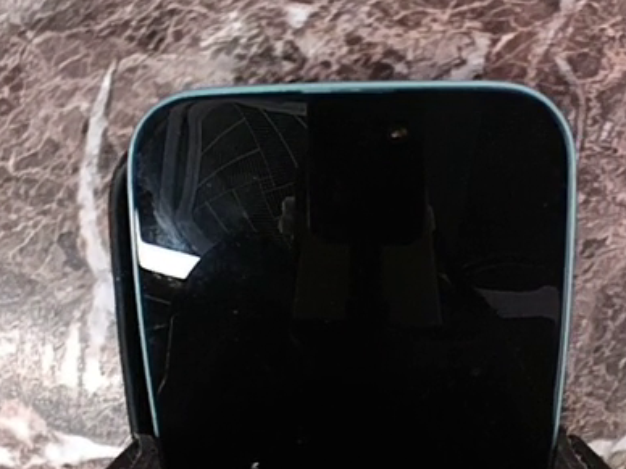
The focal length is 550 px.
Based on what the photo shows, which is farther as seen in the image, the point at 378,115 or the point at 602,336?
the point at 602,336

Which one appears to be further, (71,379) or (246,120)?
(71,379)

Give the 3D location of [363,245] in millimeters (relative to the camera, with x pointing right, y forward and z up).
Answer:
(8, 88, -2)

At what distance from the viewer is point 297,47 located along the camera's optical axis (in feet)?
0.361

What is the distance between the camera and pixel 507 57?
4.33 inches

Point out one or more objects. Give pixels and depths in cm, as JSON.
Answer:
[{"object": "phone", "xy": [354, 337], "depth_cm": 9.0}]

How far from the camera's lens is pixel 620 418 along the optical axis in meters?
0.114

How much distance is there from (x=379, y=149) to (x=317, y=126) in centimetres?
1.1

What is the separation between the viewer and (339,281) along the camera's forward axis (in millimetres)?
89

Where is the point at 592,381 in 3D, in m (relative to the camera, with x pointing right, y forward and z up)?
(0.064, 0.114, -0.035)

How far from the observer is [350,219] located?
8.8 centimetres

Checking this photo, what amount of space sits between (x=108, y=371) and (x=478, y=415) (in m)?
0.077

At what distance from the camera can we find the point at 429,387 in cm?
9.2

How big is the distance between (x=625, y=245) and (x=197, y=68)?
10.2cm

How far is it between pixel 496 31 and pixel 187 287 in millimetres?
82

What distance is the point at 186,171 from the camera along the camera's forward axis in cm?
8.4

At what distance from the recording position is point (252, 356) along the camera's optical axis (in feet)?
0.294

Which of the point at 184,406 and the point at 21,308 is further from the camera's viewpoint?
the point at 21,308
